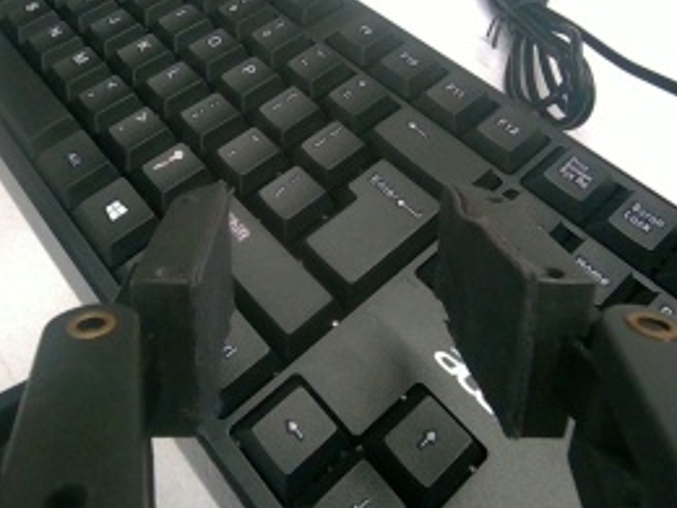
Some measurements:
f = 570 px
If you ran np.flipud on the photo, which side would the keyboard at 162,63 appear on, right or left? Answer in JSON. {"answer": "left"}
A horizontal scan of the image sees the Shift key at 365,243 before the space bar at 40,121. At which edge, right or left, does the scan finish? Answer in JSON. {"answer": "left"}
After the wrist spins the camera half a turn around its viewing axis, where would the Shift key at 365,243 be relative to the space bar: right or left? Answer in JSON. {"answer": "left"}
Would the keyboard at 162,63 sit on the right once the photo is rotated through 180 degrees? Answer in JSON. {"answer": "yes"}
